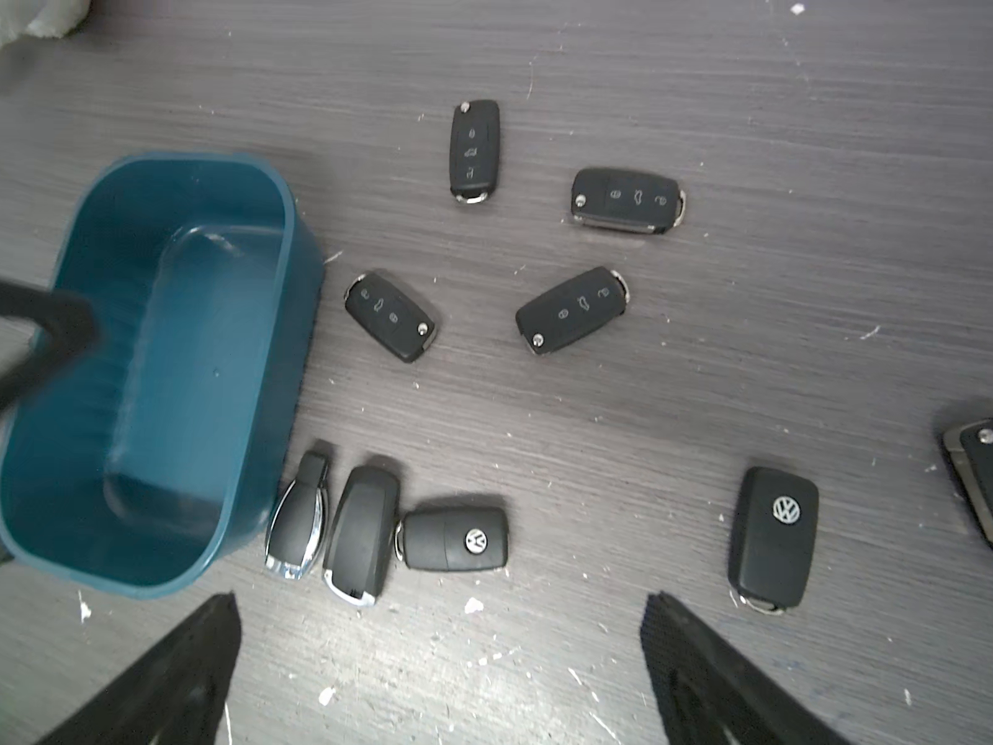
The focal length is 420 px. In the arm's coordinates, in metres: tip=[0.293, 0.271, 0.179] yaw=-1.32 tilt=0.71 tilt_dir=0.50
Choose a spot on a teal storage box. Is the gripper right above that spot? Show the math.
Teal storage box: pixel (303, 304)
Where the gripper would land: (516, 528)
Offset right in the image ≈ -0.129 m
Offset up in the image ≈ 0.129 m
Image right, in the arm's axes = (cos(yaw), sin(yaw)) = (cos(-1.32), sin(-1.32)) = (0.248, -0.969)
Image up, in the arm's axes = (-sin(yaw), cos(yaw)) = (0.969, 0.248)
Move = offset right * image right + offset up * image up = -0.129 * (0.248, -0.969) + 0.129 * (0.969, 0.248) = (0.093, 0.157) m
Target = tip + move = (0.293, 0.271) + (0.093, 0.157) = (0.386, 0.428) m
Length of the move = sqrt(0.093^2 + 0.157^2) = 0.182 m
Lined up (within 0.02 m)? 0.182 >= 0.02, so no
